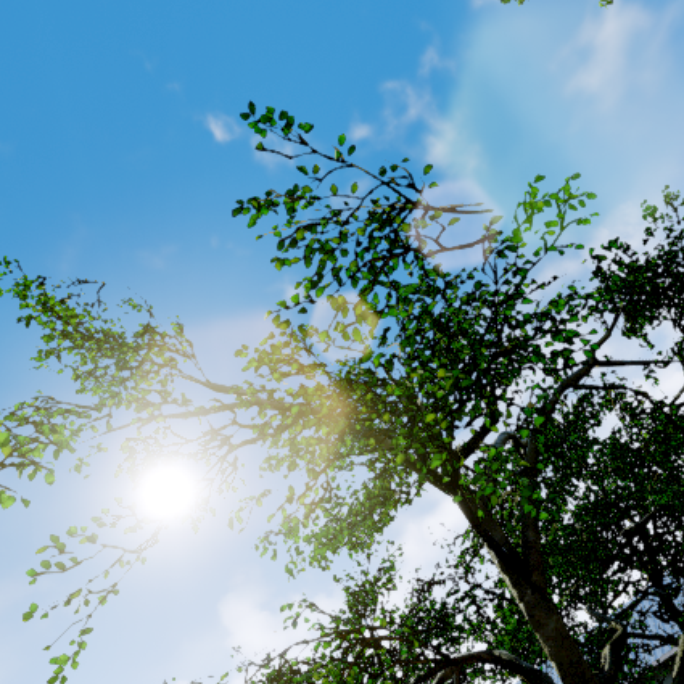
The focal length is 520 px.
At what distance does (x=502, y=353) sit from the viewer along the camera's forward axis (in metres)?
5.90

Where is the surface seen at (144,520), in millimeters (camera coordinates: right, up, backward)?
(-2513, -2256, -7278)

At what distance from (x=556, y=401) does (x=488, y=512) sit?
231 centimetres

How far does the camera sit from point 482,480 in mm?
5063

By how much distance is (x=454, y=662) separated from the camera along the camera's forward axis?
25.1 feet

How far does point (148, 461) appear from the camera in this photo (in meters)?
6.79

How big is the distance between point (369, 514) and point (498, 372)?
5.67 meters

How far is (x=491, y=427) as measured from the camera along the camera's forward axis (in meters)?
6.48

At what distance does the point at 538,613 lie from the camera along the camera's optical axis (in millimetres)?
6398

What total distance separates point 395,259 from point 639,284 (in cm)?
802

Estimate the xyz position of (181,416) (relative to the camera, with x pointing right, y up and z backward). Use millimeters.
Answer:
(-2525, -1127, -8742)

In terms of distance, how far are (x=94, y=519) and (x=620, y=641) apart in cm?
689

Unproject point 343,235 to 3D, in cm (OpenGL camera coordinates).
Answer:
(3, 109, -515)

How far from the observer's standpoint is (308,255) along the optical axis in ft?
15.9

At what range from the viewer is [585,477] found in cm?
2082

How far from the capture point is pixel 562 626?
6266mm
